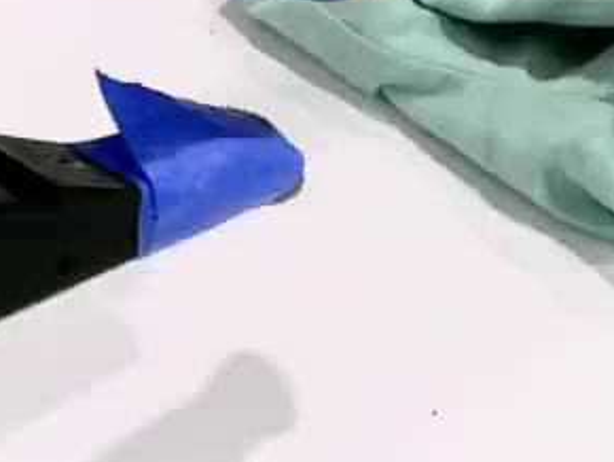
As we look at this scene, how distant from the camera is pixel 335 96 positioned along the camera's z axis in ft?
0.681

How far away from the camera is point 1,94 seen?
21.9cm

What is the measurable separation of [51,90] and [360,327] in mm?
105

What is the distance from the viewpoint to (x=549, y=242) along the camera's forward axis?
16.8 centimetres

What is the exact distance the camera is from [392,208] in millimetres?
180

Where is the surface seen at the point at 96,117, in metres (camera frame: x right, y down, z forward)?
(-0.047, -0.029, 0.210)

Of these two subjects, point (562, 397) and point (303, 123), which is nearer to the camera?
point (562, 397)

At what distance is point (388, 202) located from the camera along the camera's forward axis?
18.2 centimetres

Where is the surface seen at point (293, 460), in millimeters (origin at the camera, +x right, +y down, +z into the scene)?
(-2, 39, 144)

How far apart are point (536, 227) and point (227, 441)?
71 millimetres

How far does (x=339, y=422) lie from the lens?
0.148m

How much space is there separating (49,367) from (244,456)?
0.041m

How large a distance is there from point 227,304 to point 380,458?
0.044 meters

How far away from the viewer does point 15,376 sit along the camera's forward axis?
0.163m

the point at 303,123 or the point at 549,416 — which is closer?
the point at 549,416

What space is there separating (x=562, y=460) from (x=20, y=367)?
9.2 centimetres

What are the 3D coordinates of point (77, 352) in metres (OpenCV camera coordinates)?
(-0.040, 0.023, 0.164)

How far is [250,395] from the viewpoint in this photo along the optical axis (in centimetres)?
15.5

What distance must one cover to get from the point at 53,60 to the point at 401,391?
133 mm

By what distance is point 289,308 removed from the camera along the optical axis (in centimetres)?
16.6
